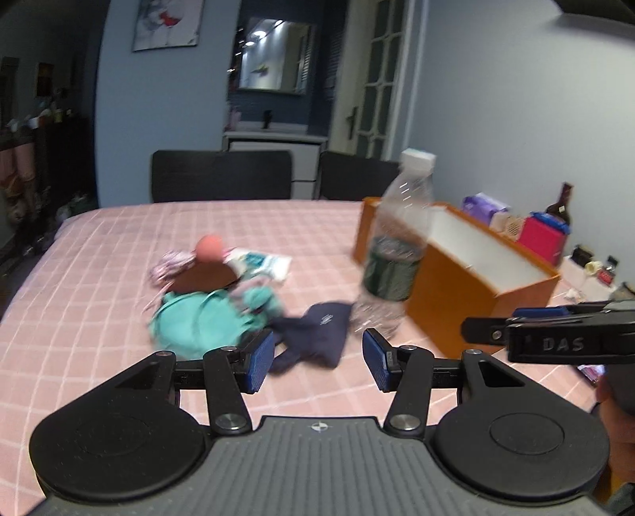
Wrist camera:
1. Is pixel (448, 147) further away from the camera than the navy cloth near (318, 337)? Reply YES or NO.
YES
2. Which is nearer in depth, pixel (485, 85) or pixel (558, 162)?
Pixel (558, 162)
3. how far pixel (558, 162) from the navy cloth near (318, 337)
915 millimeters
